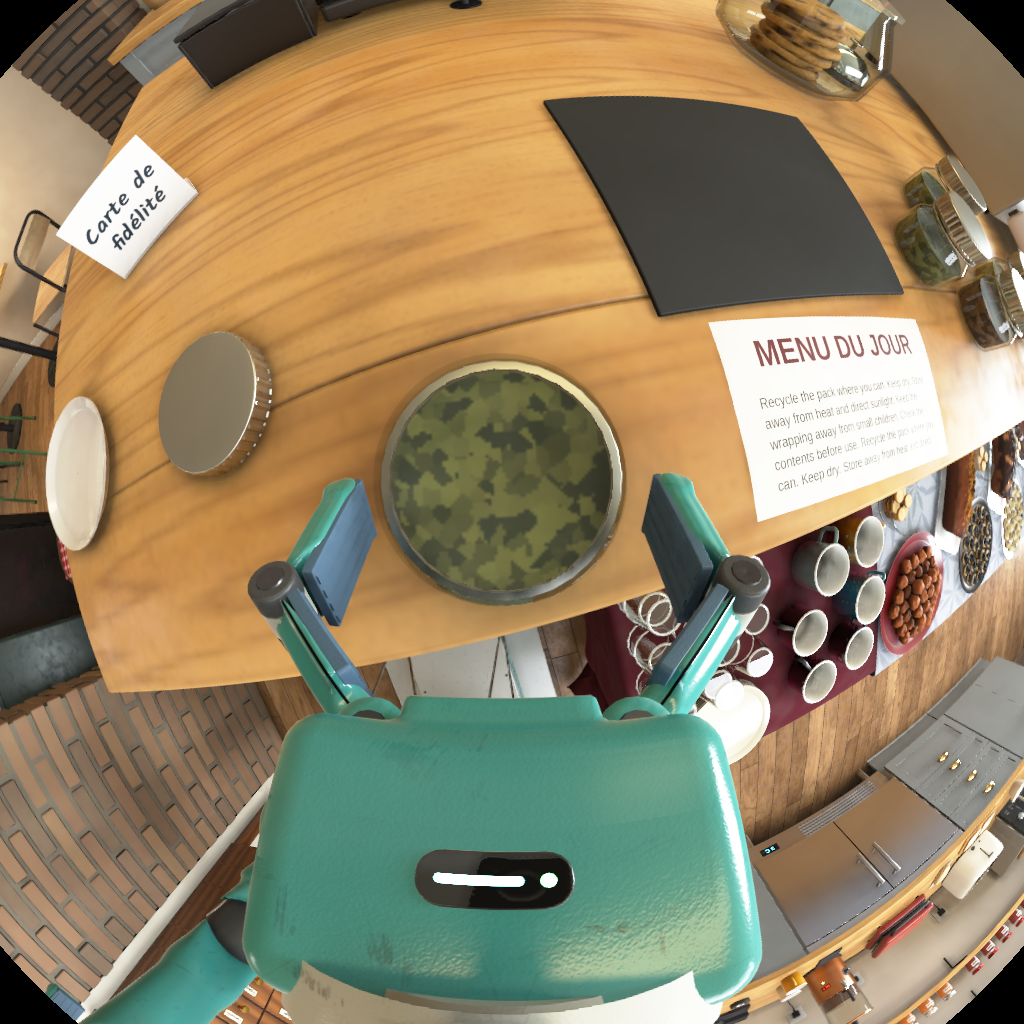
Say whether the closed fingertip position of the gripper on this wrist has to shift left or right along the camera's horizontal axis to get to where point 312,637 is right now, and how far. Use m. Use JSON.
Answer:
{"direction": "left", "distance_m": 0.043}

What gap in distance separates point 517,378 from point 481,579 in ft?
0.240

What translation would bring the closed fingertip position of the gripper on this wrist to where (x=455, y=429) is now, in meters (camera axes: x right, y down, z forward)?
(-0.018, -0.026, 0.004)

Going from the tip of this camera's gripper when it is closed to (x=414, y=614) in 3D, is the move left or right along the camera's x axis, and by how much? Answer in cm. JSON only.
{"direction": "left", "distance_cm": 4.2}

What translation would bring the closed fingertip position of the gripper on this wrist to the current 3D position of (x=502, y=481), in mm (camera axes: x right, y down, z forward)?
(-2, -8, 5)

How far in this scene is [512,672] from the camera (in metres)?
1.128

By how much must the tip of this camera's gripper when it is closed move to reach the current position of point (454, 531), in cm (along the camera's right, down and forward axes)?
(-1.9, 1.0, 0.6)

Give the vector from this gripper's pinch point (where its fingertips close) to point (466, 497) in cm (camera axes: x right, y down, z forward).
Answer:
(-1.4, -0.2, 0.5)

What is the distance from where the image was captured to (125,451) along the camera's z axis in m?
0.173

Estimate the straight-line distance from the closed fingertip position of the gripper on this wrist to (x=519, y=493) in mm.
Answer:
7

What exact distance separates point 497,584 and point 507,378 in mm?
74

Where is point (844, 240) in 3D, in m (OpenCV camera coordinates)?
(0.218, -0.178, 0.157)

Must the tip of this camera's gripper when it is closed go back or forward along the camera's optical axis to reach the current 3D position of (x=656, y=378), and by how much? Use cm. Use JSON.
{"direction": "forward", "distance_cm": 3.2}

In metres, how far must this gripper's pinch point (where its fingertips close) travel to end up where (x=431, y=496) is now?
0.028

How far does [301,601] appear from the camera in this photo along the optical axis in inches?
3.42

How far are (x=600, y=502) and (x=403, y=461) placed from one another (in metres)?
0.072

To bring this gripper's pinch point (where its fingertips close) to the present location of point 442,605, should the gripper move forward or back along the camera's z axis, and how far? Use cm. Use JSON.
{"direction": "forward", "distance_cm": 3.8}

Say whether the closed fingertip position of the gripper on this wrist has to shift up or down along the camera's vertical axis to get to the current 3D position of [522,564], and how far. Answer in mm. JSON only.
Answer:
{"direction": "down", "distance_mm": 22}

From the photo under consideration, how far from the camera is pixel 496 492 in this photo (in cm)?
14.1

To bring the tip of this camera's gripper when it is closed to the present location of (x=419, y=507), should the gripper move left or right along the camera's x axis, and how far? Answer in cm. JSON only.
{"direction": "left", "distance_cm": 3.1}
